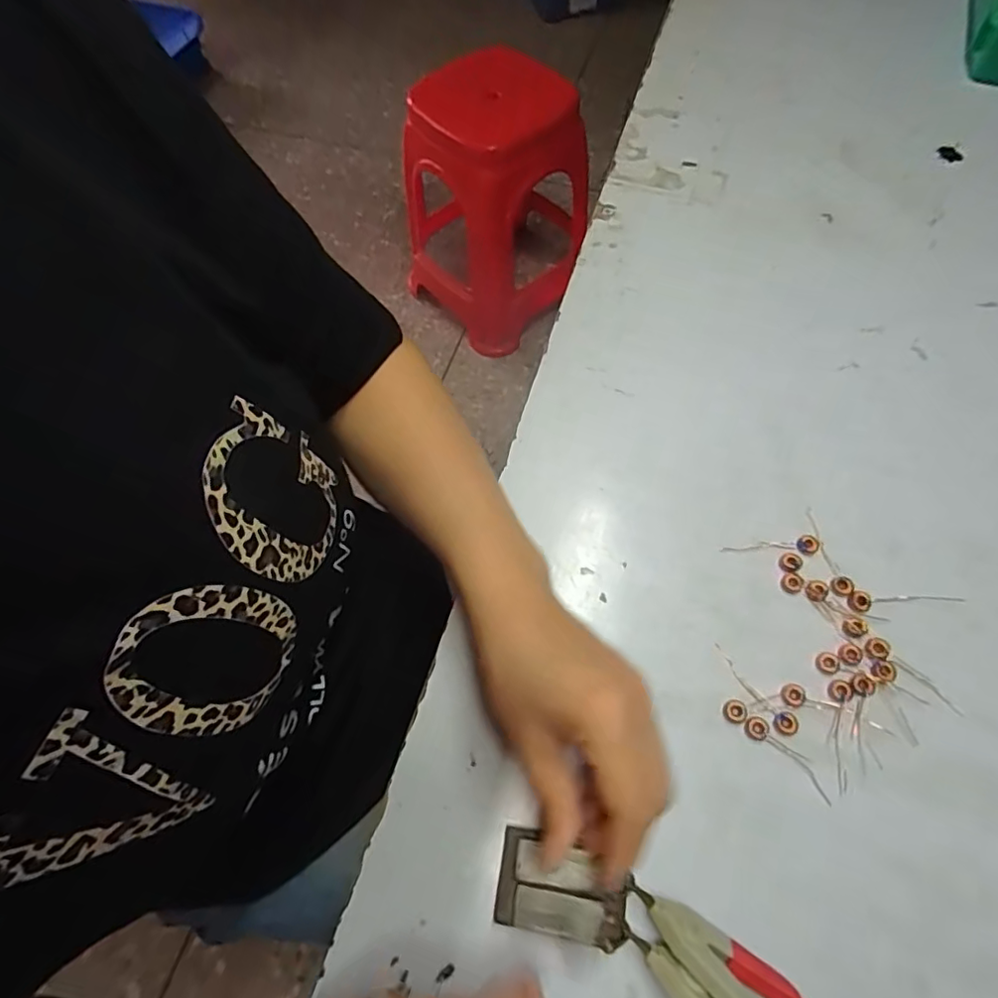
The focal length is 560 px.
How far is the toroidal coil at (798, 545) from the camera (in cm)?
36.7
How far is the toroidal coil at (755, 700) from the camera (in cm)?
33.1
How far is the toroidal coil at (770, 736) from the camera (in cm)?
31.5
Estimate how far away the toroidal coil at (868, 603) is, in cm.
34.8
